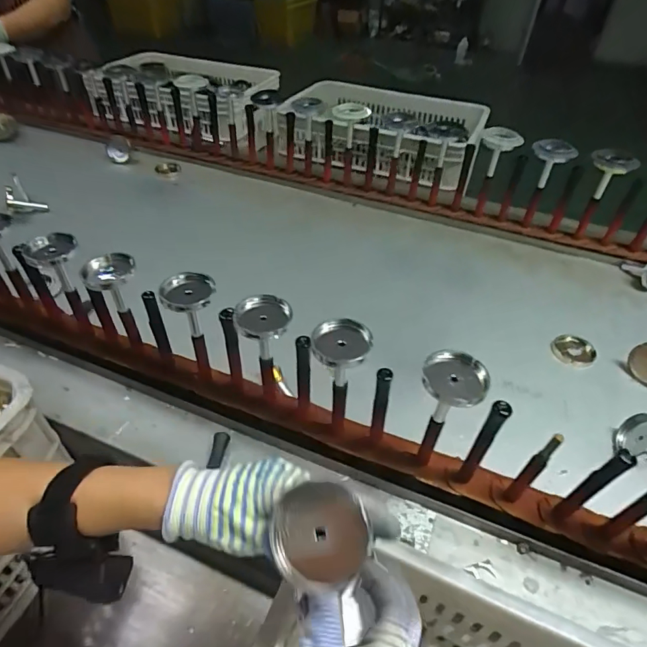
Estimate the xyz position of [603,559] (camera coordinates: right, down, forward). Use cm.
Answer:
(30.2, 25.5, 49.4)

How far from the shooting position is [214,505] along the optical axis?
30.7 centimetres

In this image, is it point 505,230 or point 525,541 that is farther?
point 505,230

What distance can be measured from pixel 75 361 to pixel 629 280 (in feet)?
3.31

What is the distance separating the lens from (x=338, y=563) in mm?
278

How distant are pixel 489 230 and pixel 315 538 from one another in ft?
3.06

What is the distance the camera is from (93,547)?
13.34 inches

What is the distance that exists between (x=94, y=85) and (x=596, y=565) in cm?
148.5

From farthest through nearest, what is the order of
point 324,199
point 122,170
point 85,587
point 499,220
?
point 122,170 > point 324,199 > point 499,220 > point 85,587

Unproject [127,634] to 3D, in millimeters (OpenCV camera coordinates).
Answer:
(-254, 402, 584)

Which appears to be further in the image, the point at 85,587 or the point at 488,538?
the point at 488,538

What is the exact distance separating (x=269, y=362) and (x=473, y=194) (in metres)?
0.68

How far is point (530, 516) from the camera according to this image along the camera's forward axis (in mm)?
522

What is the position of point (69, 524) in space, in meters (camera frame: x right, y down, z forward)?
(-0.185, 0.146, 0.329)

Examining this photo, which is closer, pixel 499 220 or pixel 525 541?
pixel 525 541

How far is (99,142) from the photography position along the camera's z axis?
1.43 m

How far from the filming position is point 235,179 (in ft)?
4.16

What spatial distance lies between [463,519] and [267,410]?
275 mm

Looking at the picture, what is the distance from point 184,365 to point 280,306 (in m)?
0.22

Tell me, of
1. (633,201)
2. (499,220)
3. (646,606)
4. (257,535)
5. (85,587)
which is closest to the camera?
(257,535)

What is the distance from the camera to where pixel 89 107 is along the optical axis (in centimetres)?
132.7

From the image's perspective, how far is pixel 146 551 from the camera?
0.66m

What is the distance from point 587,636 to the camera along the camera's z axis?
1.185 ft
